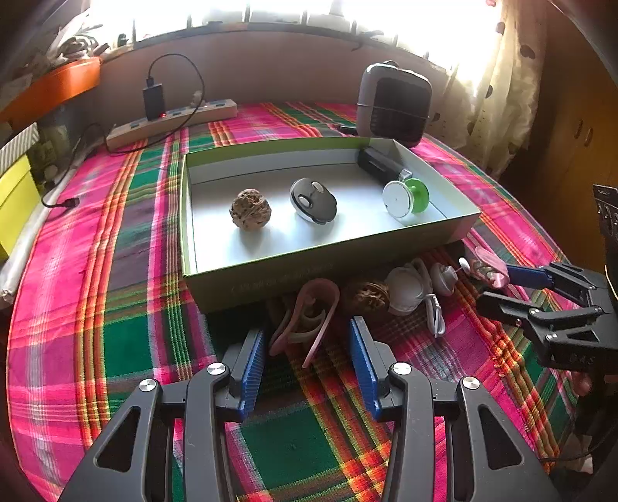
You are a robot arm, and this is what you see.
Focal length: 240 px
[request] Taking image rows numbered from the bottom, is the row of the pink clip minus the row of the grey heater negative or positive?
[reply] negative
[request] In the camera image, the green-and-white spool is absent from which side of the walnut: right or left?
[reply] left
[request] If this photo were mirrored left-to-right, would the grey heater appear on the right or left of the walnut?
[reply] left
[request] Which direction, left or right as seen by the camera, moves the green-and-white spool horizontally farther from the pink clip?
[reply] right
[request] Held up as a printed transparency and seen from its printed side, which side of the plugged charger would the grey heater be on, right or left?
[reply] right
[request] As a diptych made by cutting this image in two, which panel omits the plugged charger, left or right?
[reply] right
